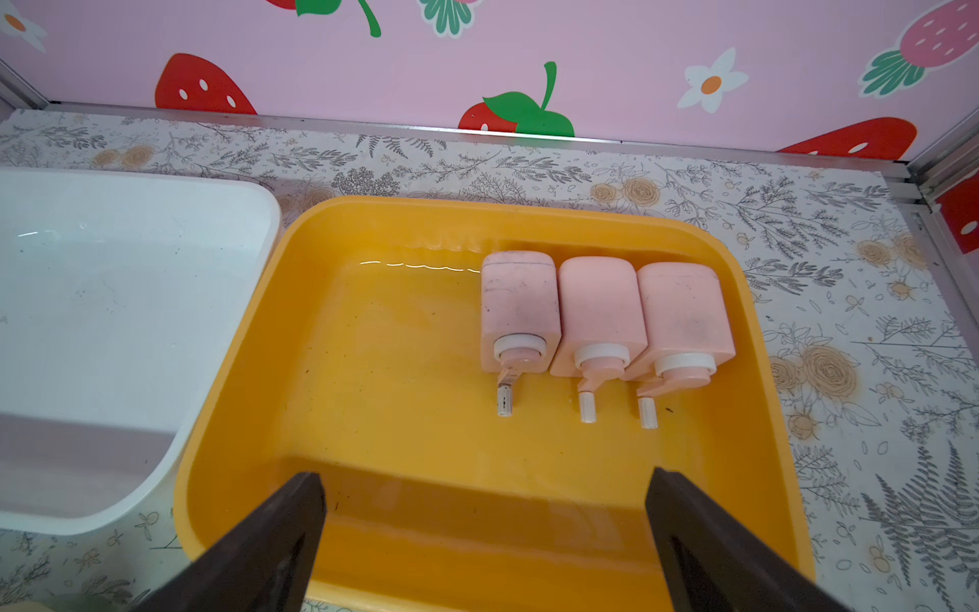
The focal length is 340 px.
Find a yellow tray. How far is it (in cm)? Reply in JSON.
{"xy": [487, 513], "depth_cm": 25.0}
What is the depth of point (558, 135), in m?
0.442
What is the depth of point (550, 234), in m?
0.291
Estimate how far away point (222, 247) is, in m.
0.358
